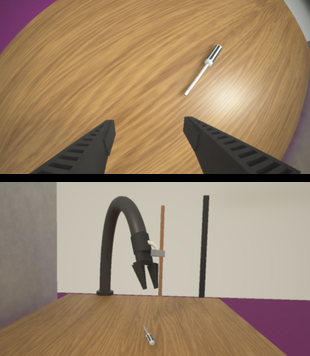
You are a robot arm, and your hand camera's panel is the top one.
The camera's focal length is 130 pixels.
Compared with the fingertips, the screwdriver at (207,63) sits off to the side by 12.0 cm right.
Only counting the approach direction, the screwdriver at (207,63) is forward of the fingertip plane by 14.1 cm.
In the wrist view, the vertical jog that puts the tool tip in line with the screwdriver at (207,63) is 5.1 cm up.
